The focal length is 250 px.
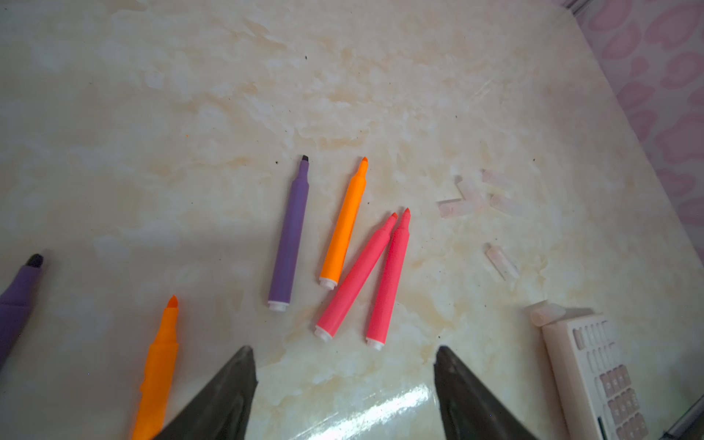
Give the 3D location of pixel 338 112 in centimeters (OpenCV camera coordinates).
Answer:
(-0.5, -10.5, 25.8)

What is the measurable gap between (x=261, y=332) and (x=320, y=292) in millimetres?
50

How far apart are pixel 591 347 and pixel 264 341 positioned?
0.326 meters

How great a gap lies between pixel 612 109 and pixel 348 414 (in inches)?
28.28

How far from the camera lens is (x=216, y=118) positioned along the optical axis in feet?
0.692

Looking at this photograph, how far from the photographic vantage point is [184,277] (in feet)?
0.558

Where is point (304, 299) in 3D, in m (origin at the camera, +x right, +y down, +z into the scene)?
(-0.030, 0.058, 0.193)

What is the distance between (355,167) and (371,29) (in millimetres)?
193

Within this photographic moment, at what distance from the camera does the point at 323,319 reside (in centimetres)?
18.5

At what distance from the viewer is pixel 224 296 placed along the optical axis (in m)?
0.175

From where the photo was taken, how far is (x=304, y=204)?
0.206m

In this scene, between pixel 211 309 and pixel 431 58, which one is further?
pixel 431 58

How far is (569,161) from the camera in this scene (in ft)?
1.264

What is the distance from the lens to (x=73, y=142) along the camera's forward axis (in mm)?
170

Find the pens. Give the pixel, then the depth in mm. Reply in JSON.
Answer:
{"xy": [384, 278], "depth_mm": 213}

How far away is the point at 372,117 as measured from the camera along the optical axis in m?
0.272

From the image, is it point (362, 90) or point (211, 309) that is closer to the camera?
point (211, 309)

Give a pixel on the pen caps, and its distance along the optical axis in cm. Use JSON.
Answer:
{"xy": [472, 194], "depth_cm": 28.5}

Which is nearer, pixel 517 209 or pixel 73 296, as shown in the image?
pixel 73 296
